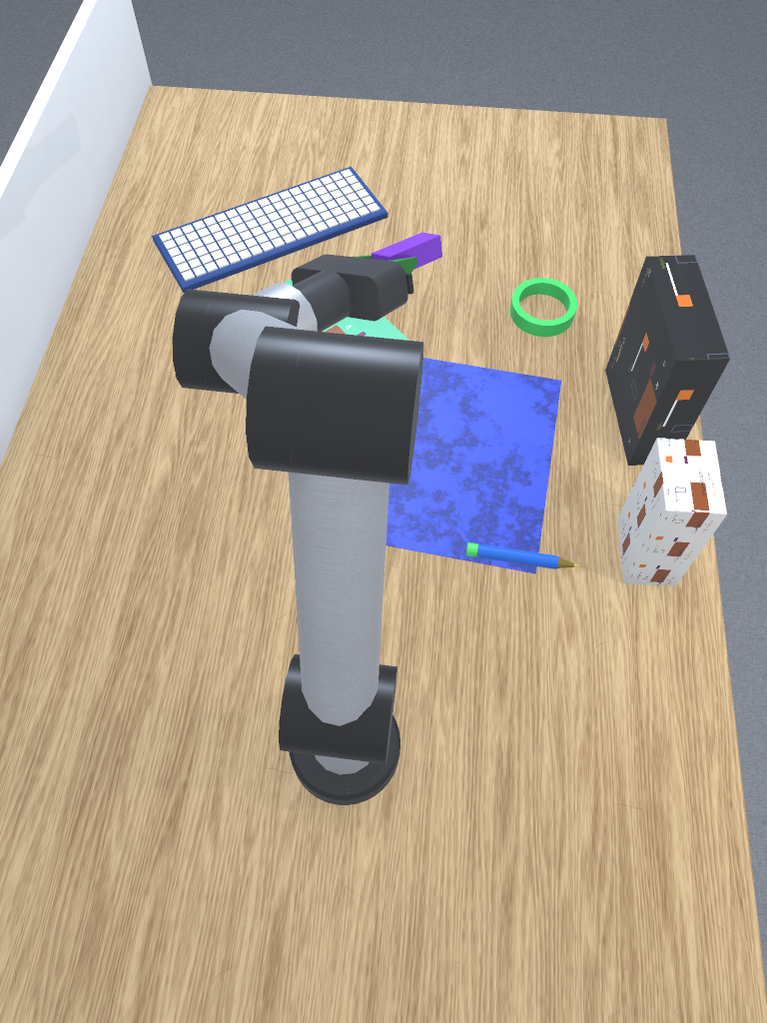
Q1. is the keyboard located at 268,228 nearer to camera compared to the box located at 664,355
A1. No

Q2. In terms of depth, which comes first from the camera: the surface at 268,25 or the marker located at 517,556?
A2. The marker located at 517,556

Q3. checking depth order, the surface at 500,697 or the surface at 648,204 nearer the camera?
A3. The surface at 500,697

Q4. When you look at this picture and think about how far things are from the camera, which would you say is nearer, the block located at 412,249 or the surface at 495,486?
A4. The block located at 412,249

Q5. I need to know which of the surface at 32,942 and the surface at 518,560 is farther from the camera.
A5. The surface at 518,560

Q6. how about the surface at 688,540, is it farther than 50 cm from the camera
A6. Yes

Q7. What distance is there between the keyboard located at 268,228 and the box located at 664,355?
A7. 68.1 cm

